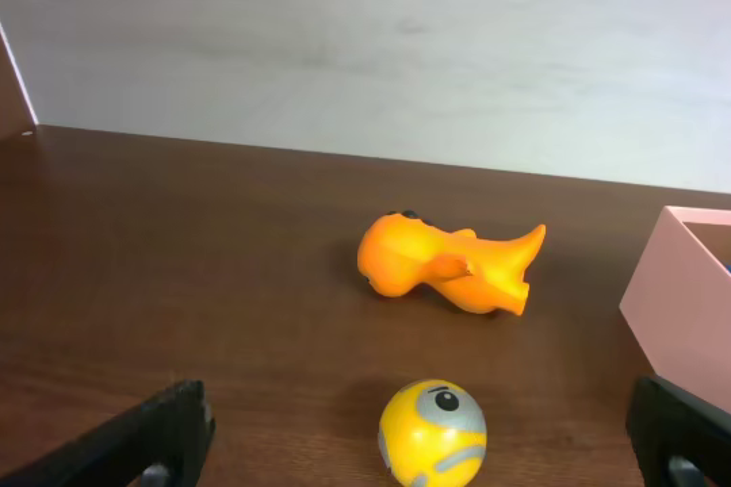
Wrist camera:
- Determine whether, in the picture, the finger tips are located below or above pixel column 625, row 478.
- Above.
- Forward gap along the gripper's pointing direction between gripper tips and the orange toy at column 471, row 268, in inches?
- About 8.3 in.
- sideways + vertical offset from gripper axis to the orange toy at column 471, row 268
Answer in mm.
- Right: 34 mm / down: 85 mm.
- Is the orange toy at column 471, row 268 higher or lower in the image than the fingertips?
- Higher.
